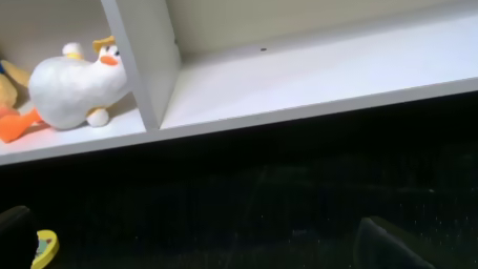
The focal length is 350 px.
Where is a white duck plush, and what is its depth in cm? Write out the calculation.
Position in the image: (77, 86)
Endpoints: (53, 58), (65, 128)
Apparent size = sqrt((65 - 53)^2 + (128 - 58)^2) = 71 px
Physical size: about 7.4 cm
Depth = focal length * physical size / apparent size = 350 * 7.4 / 71 = 36.5 cm
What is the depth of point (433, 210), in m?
0.28
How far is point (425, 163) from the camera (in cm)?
32.5
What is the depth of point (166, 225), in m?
0.33
